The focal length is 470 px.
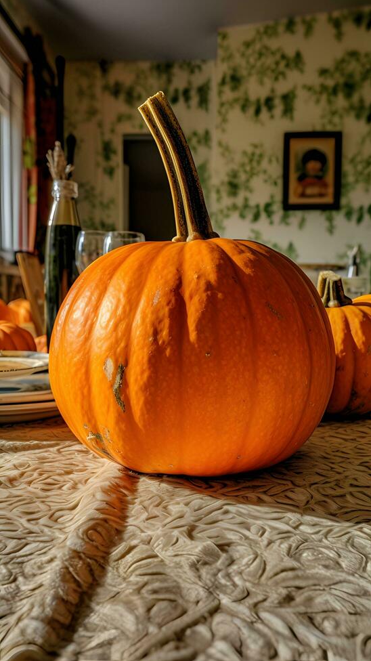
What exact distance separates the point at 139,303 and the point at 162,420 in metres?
0.12

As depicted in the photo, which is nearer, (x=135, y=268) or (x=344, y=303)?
(x=135, y=268)

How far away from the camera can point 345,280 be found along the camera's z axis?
1688 millimetres

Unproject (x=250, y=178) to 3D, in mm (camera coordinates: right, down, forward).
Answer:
(600, -1396, 4326)

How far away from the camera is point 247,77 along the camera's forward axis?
4223 millimetres

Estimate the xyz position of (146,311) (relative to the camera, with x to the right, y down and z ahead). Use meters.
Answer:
(-0.04, -0.02, 0.46)

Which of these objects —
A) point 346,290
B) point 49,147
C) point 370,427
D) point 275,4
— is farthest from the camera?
point 49,147

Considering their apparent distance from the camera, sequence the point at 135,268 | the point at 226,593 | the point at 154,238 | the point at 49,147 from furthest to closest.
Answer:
1. the point at 154,238
2. the point at 49,147
3. the point at 135,268
4. the point at 226,593

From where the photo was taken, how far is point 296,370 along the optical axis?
0.46 meters

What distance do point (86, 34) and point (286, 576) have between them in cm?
494

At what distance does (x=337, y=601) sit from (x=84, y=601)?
5.5 inches

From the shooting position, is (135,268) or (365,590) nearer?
(365,590)

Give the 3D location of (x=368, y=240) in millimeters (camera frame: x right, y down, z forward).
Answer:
(1650, -814, 4245)

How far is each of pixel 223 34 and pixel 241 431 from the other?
460 cm

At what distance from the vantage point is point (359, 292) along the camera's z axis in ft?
5.67

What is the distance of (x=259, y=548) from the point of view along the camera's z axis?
0.32 m

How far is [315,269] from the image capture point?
4.17 metres

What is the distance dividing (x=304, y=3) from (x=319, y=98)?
28.7 inches

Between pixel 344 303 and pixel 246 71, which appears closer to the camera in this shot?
pixel 344 303

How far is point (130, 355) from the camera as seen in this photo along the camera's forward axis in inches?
17.7

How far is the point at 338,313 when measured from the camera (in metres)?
0.75

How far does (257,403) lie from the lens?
45cm

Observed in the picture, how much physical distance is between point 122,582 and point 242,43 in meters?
4.76
